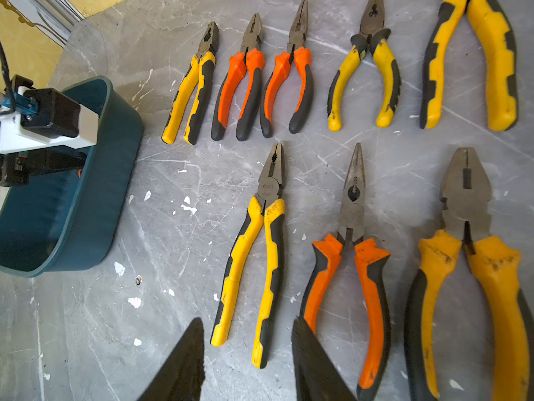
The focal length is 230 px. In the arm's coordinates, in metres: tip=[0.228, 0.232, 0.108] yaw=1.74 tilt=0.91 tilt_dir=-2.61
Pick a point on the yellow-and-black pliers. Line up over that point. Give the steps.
Yellow-and-black pliers: pixel (199, 74)
Where the gripper would land: (297, 313)
Error right in the image ≈ -0.102 m
Error up in the image ≈ 0.264 m
Image right, in the arm's axes = (cos(yaw), sin(yaw)) = (cos(1.74), sin(1.74)) = (-0.168, 0.986)
Image up, in the arm's axes = (-sin(yaw), cos(yaw)) = (-0.986, -0.168)
Move = error right × image right + error up × image up = -0.102 × (-0.168, 0.986) + 0.264 × (-0.986, -0.168) = (-0.243, -0.145) m
Target = tip + move = (0.228, 0.232) + (-0.243, -0.145) = (-0.015, 0.087) m
Length of the move = √((-0.243)² + (-0.145)²) = 0.283 m
Lined up before moving (within 0.02 m)? 0.283 ≥ 0.02, so no
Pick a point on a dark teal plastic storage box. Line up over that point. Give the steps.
Dark teal plastic storage box: pixel (57, 222)
Where the gripper would land: (297, 313)
Error right in the image ≈ -0.360 m
Error up in the image ≈ 0.107 m
Image right, in the arm's axes = (cos(yaw), sin(yaw)) = (cos(1.74), sin(1.74)) = (-0.168, 0.986)
Image up, in the arm's axes = (-sin(yaw), cos(yaw)) = (-0.986, -0.168)
Move = error right × image right + error up × image up = -0.360 × (-0.168, 0.986) + 0.107 × (-0.986, -0.168) = (-0.045, -0.373) m
Target = tip + move = (0.228, 0.232) + (-0.045, -0.373) = (0.183, -0.141) m
Length of the move = √((-0.045)² + (-0.373)²) = 0.376 m
Lined up before moving (within 0.02 m)? 0.376 ≥ 0.02, so no
